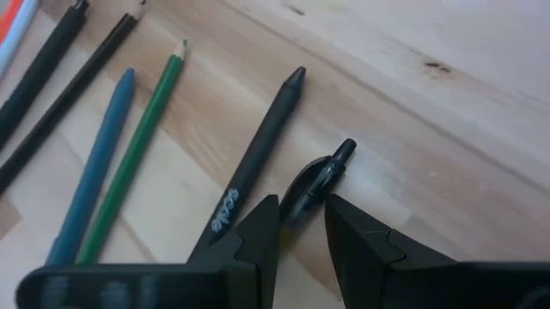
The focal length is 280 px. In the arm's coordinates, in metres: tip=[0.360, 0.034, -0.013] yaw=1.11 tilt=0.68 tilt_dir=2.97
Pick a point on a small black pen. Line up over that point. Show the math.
Small black pen: pixel (317, 185)
Where the gripper would land: (303, 203)
Offset right in the image: about 0.007 m
Offset up in the image: about 0.007 m
Image right, in the arm's axes = (cos(yaw), sin(yaw)) = (cos(1.11), sin(1.11)) = (0.445, 0.896)
Image up, in the arm's axes = (-sin(yaw), cos(yaw)) = (-0.896, 0.445)
Move = offset right * image right + offset up * image up = 0.007 * (0.445, 0.896) + 0.007 * (-0.896, 0.445) = (-0.003, 0.009) m
New position = tip + move = (0.360, 0.034) + (-0.003, 0.009) = (0.357, 0.043) m
Length of the move = sqrt((-0.003)^2 + 0.009^2) = 0.009 m
Lined up before moving (within 0.02 m)? 0.009 < 0.02, so yes
